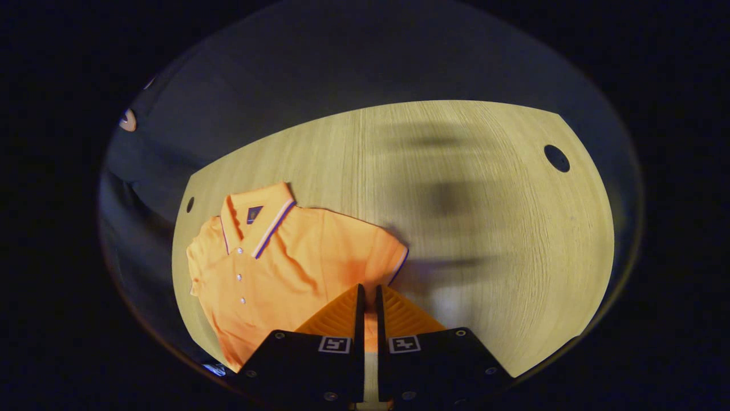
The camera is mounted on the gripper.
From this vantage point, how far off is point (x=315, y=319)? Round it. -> The depth is 9 cm.
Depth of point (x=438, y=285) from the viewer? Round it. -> 15 cm or so.
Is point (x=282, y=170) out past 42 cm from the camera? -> No.
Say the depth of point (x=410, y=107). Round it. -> About 24 cm from the camera.
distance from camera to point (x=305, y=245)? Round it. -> It's 20 cm away.
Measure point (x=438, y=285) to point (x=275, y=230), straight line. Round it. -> It comes to 20 cm.
